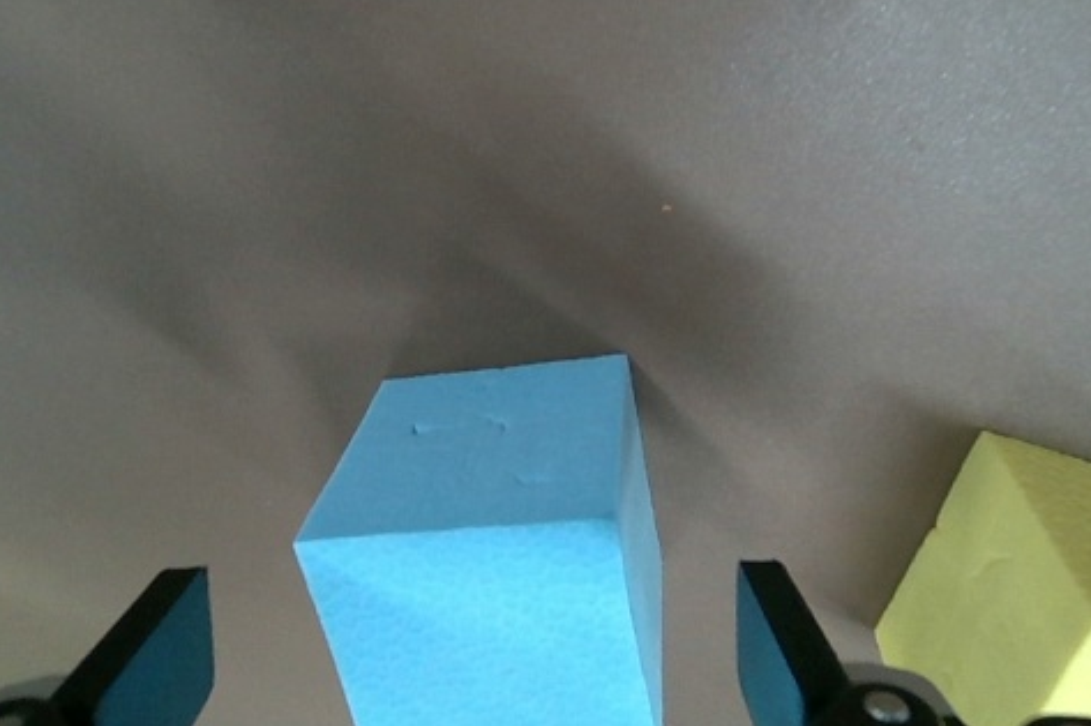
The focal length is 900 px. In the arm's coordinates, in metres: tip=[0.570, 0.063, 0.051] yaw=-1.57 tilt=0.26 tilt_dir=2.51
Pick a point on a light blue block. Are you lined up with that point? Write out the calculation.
Light blue block: pixel (487, 565)
Going straight down, the gripper lands at: (475, 579)
Offset right in the image ≈ 0.004 m
Offset up in the image ≈ 0.006 m
Image right, in the arm's axes = (cos(yaw), sin(yaw)) = (cos(-1.57), sin(-1.57)) = (0.001, -1.000)
Image up, in the arm's axes = (-sin(yaw), cos(yaw)) = (1.000, 0.001)
Move = offset right * image right + offset up * image up = 0.004 * (0.001, -1.000) + 0.006 * (1.000, 0.001) = (0.006, -0.004) m
Target = tip + move = (0.570, 0.063) + (0.006, -0.004) = (0.576, 0.059) m
Distance to move = sqrt(0.006^2 + (-0.004)^2) = 0.007 m
Lined up (within 0.02 m)? 0.007 < 0.02, so yes
